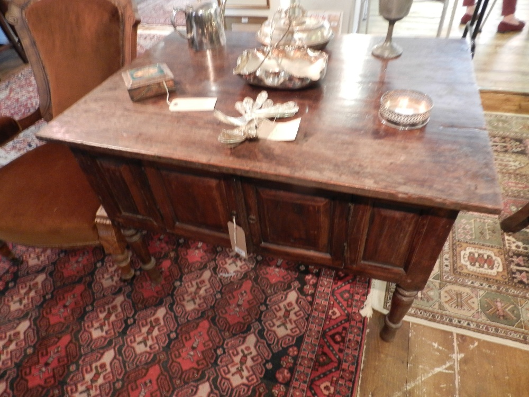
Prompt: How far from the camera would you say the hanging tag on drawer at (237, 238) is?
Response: Relative to the camera, the hanging tag on drawer at (237, 238) sits at a depth of 1093 millimeters.

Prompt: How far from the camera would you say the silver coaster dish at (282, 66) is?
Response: Relative to the camera, the silver coaster dish at (282, 66) sits at a depth of 1079 millimeters.

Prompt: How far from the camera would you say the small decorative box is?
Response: Relative to the camera, the small decorative box sits at a depth of 1083 millimeters.

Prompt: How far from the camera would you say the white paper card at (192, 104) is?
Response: Relative to the camera, the white paper card at (192, 104) sits at a depth of 1063 millimeters.

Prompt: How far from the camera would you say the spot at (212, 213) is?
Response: Relative to the camera, the spot at (212, 213) sits at a depth of 1083 millimeters.

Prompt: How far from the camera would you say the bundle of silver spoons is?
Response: Relative to the camera, the bundle of silver spoons sits at a depth of 964 millimeters.

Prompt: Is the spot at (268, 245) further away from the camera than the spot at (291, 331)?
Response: no

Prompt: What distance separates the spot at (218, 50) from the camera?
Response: Seen from the camera, the spot at (218, 50) lies at a depth of 1308 millimeters.

